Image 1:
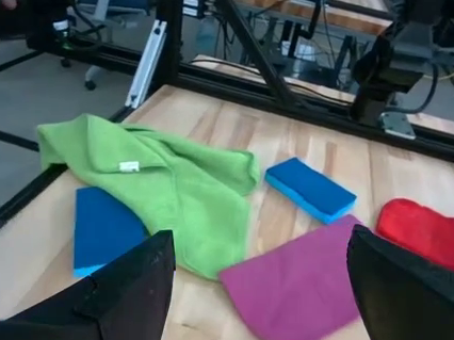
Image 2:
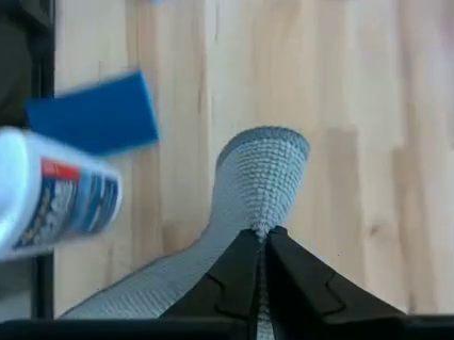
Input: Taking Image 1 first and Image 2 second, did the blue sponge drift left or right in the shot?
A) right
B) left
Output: B
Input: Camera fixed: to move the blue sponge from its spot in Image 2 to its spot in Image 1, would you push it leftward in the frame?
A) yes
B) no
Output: B
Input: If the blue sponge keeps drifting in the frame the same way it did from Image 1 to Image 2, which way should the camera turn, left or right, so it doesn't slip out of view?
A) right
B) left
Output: B
